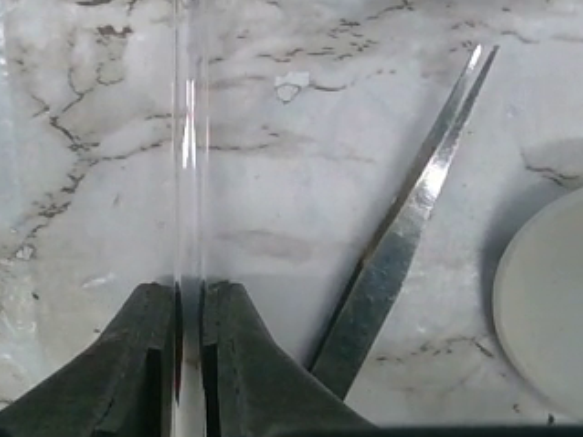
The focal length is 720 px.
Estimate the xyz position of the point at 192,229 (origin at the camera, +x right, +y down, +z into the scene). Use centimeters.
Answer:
(-2.1, 0.2, 15.1)

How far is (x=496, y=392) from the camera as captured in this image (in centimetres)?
15.9

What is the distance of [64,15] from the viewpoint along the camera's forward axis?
5.56 inches

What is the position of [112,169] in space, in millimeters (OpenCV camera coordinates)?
(-38, -10, 148)

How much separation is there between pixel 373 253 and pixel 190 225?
39 millimetres

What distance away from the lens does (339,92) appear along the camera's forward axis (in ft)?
0.477

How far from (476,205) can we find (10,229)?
0.098 metres

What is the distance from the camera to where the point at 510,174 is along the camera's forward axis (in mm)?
149

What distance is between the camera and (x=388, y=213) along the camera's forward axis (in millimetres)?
151

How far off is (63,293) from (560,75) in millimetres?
112

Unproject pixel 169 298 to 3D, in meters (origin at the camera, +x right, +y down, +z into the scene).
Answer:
(-0.023, 0.015, 0.134)

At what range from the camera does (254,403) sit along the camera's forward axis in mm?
84

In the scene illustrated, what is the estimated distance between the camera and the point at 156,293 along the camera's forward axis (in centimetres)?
13.3

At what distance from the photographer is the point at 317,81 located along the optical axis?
0.476 feet

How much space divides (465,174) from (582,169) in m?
0.023

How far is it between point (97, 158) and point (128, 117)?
11 millimetres

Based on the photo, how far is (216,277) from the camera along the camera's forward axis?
15.3 centimetres
